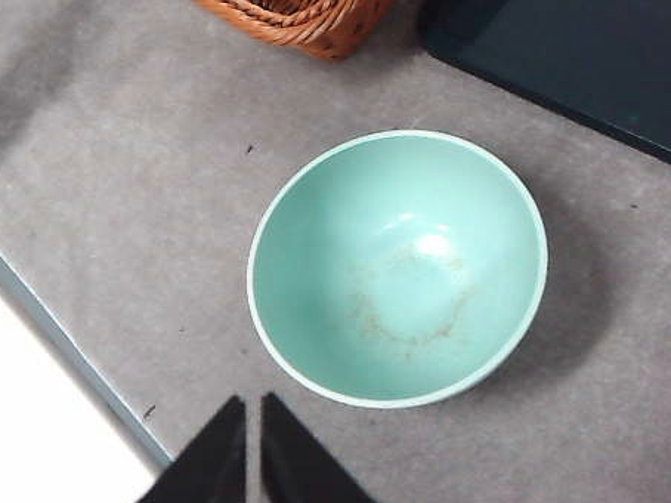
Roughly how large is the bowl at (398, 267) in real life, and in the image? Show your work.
True size ≈ 12.2 cm
Edge pixels: (247, 269), (546, 269)
Size in pixels = 546 − 247 = 299 px
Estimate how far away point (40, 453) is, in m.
0.362
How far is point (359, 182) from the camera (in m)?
0.313
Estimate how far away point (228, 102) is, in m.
0.407
